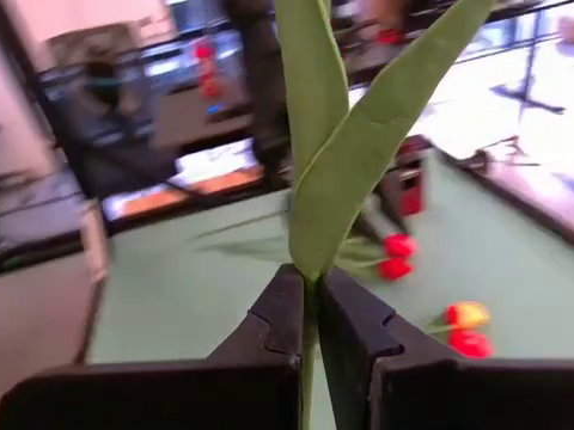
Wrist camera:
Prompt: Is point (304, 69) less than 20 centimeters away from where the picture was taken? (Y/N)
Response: Y

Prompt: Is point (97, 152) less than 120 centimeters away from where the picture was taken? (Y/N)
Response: Y

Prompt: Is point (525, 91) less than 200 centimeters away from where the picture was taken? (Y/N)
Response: N

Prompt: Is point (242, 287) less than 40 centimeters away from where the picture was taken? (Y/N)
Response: N

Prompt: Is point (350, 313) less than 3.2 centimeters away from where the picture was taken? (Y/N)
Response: N

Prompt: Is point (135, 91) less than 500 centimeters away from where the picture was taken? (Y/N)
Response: Y

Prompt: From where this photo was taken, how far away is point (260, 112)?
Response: 72.7 centimeters

